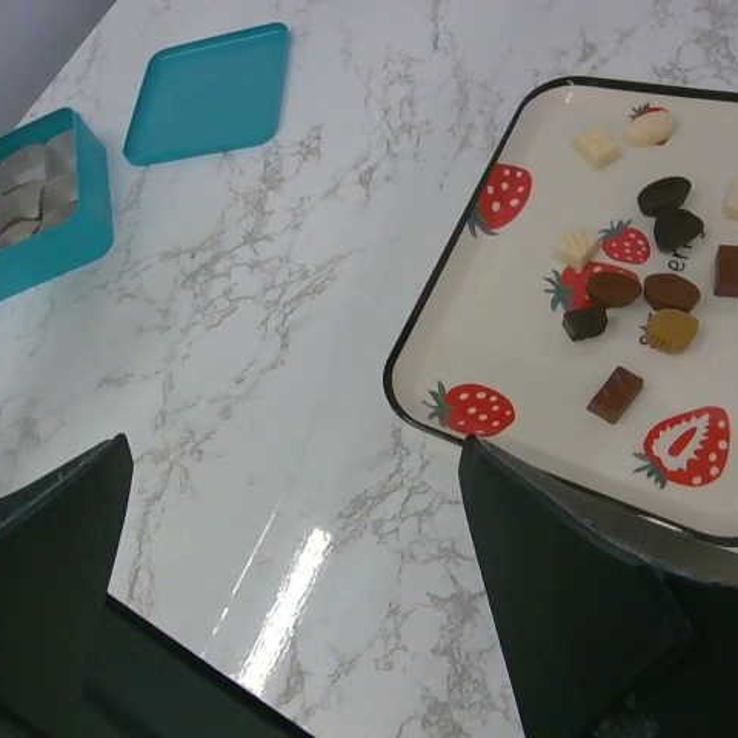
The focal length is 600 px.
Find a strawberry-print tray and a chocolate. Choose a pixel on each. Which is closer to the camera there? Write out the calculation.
Strawberry-print tray: at (485, 362), depth ≈ 45.1 cm
Chocolate: at (621, 388), depth ≈ 39.9 cm
Depths: 39.9 < 45.1
Closer: chocolate
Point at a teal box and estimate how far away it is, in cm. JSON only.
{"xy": [76, 242], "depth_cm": 60.3}
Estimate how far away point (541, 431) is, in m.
0.42
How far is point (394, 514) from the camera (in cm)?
42.7
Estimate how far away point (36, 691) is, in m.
0.10
